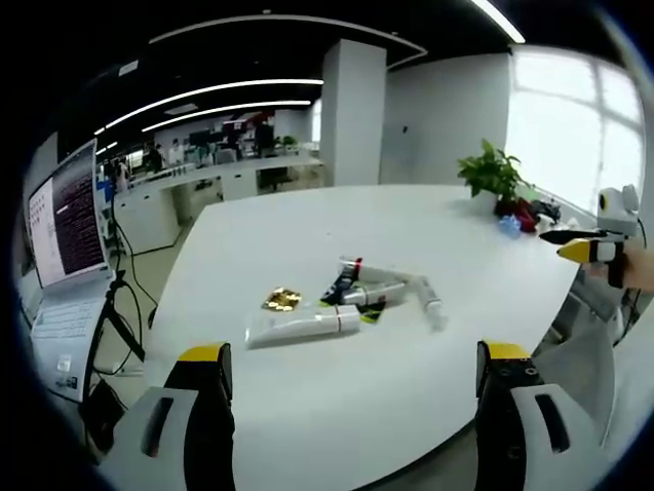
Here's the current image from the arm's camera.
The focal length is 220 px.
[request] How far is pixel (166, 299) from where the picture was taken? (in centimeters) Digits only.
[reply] 39.4
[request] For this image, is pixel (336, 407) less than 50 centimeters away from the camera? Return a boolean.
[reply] true
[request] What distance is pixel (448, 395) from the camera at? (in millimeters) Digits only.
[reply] 212
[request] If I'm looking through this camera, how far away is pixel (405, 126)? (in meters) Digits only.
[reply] 2.852
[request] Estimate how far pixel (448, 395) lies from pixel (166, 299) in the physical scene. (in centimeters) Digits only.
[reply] 57.8
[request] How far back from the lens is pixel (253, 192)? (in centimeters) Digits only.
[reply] 225.0
